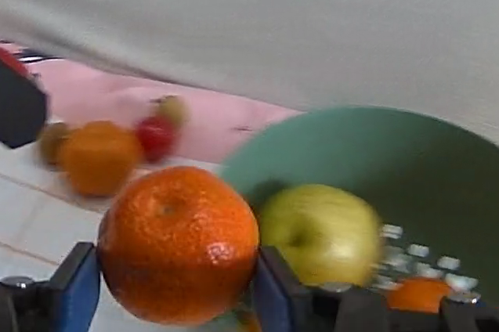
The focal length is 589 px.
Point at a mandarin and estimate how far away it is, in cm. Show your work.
Pixel: (178, 255)
Edges: (96, 246), (258, 246)
Size in the image = 258 − 96 = 162 px
True size ≈ 3.8 cm
Depth = focal length × true size ÷ size in the image = 589 × 3.8 ÷ 162 = 13.8 cm
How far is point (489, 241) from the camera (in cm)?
29.2
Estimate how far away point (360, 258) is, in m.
0.270
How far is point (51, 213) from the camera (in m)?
0.342
